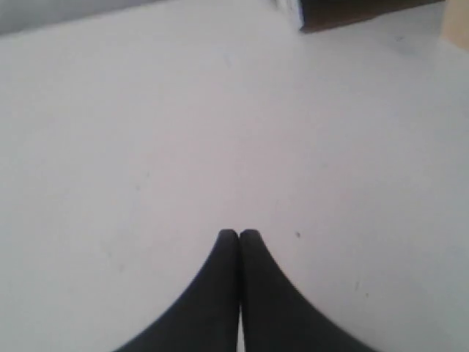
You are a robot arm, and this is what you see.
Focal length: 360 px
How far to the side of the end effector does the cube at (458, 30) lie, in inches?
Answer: right by 10.0in
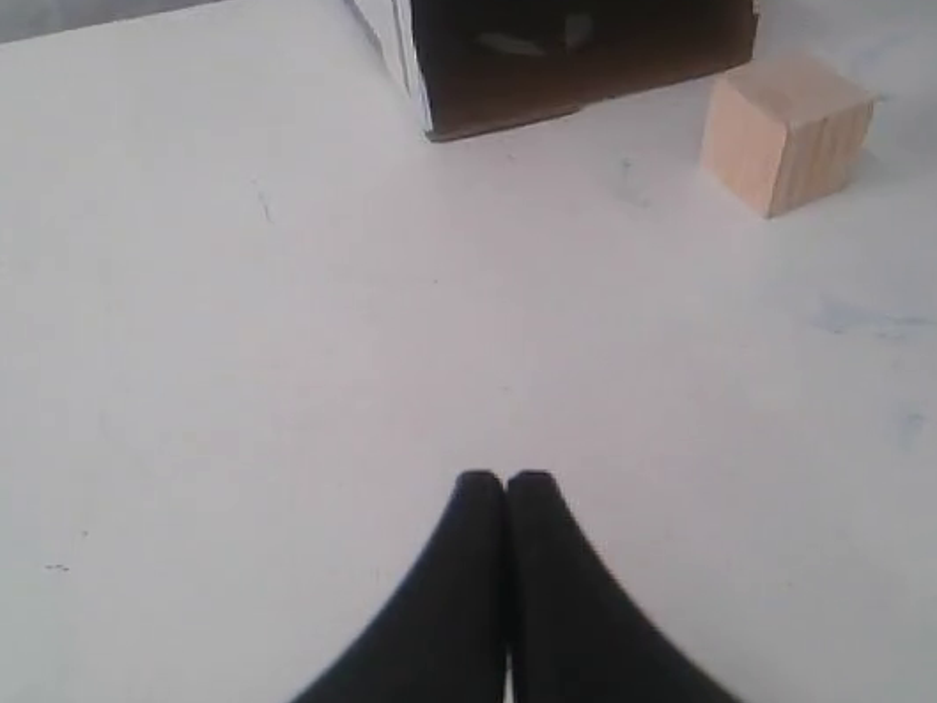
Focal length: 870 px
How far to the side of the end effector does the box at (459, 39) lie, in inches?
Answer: left by 0.8in
